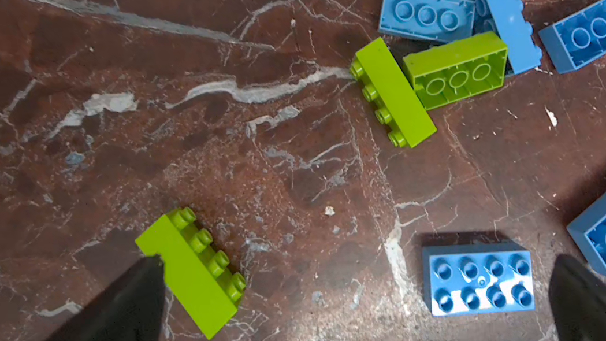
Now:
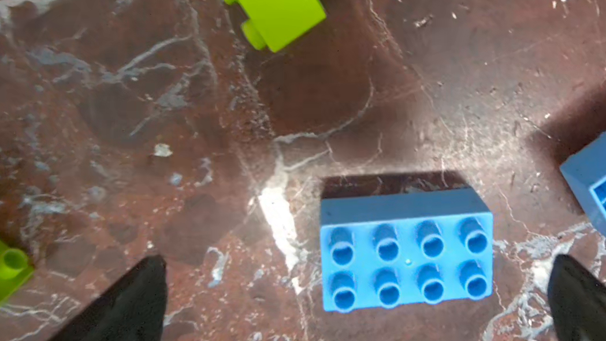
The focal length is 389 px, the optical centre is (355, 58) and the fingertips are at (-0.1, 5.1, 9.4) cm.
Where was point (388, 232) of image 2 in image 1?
[469, 260]
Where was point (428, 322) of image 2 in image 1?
out of view
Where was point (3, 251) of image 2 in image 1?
[235, 273]
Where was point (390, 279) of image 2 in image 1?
[472, 294]
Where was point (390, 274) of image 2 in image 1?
[472, 290]
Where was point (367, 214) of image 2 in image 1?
[455, 251]
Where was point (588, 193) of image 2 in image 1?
[584, 238]
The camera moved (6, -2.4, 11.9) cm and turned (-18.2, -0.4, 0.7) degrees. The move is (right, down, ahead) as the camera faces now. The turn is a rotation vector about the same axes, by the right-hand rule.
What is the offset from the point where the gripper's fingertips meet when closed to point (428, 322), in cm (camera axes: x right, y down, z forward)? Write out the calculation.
Same point in image 1: out of view, so can't triangulate
Depth by eye ~ 16.8 cm
Right of the camera ~ 3.1 cm
Down from the camera ~ 10.7 cm
Offset = (right, down, depth) - fingertips = (3.1, 10.7, 16.8) - (-0.1, 5.1, 9.4) = (3.2, 5.6, 7.4) cm
Between the fingers? no
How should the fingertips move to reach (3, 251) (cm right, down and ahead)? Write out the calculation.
Same point in image 1: (235, 273)
Lens distortion: small
Corrected for the turn = (235, 273) rotated by (18.2, 0.4, -0.7) degrees = (253, 133)
Shift in x = 253 - 3 = 250 px
Pixels from centre = 253 - 355 = -102 px
Depth = (focal length * move right - pixels from centre * move ahead) / shift = (389 * 6 - (-102) * 11.9) / 250 = (2334 - (-1213.8)) / 250 = 3547.8 / 250 = 14.2 cm
Right of the camera ~ -12.9 cm
Down from the camera ~ 6.6 cm
Offset = (right, down, depth) - fingertips = (-12.9, 6.6, 14.2) - (-0.1, 5.1, 9.4) = (-12.8, 1.5, 4.8) cm
Between the fingers? no
